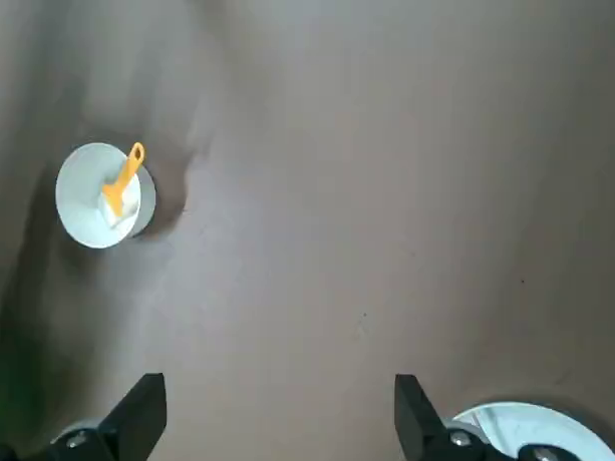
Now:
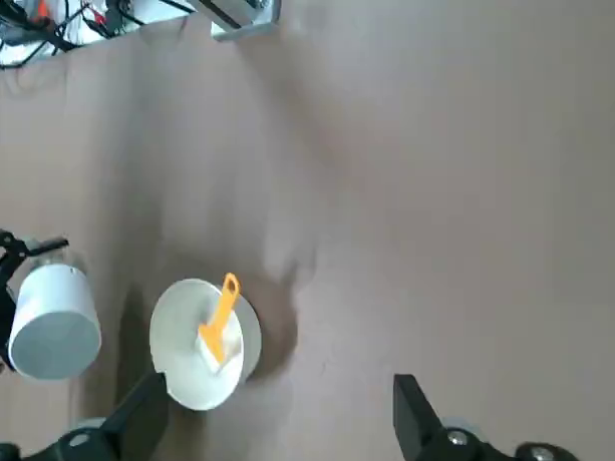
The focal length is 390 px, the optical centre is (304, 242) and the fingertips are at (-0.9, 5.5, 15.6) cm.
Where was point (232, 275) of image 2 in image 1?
[139, 144]
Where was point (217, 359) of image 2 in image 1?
[115, 215]
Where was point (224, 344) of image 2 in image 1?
[123, 204]
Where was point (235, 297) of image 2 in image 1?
[139, 164]
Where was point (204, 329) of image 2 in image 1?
[107, 188]
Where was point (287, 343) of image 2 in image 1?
[176, 210]
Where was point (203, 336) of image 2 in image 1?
[105, 194]
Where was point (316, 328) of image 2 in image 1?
[200, 201]
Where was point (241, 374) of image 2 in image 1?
[134, 225]
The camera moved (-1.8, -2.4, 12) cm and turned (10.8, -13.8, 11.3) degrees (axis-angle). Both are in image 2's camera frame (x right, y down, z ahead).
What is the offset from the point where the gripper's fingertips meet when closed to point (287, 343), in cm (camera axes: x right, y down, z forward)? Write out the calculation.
Same point in image 1: (176, 210)
Lens distortion: small
Corrected for the turn = (176, 210) rotated by (-10.8, 13.8, -11.3) degrees = (277, 299)
Shift in y = 299 − 343 = -44 px
Pixels from centre = 299 − 242 = 57 px
Depth = (focal length × move down − pixels from centre × move ahead) ÷ shift = (390 × (-2.4) − 57 × 12) ÷ (-44) = (-936 − 684) ÷ (-44) = -1620 ÷ (-44) = 36.8 cm
Right of the camera = (x − centre x) × depth ÷ focal length = (287 − 304) × 36.8 ÷ 390 = -1.6 cm
Down from the camera = (y − centre y) × depth ÷ focal length = (343 − 242) × 36.8 ÷ 390 = 9.5 cm
Offset = (right, down, depth) − fingertips = (-1.6, 9.5, 36.8) − (-0.9, 5.5, 15.6) = (-0.7, 4.0, 21.2) cm
If I closed now, would that point be between the fingertips? no
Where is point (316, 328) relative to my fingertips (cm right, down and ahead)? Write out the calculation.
Same point in image 1: (200, 201)
Lens distortion: small
Corrected for the turn = (200, 201) rotated by (-10.8, 13.8, -11.3) degrees = (297, 286)
Shift in y = 286 − 328 = -42 px
Pixels from centre = 286 − 242 = 44 px
Depth = (focal length × move down − pixels from centre × move ahead) ÷ shift = (390 × (-2.4) − 44 × 12) ÷ (-42) = (-936 − 528) ÷ (-42) = -1464 ÷ (-42) = 34.9 cm
Right of the camera = (x − centre x) × depth ÷ focal length = (316 − 304) × 34.9 ÷ 390 = 1.1 cm
Down from the camera = (y − centre y) × depth ÷ focal length = (328 − 242) × 34.9 ÷ 390 = 7.7 cm
Offset = (right, down, depth) − fingertips = (1.1, 7.7, 34.9) − (-0.9, 5.5, 15.6) = (2.0, 2.2, 19.3) cm
If I closed now, would that point be between the fingertips? no
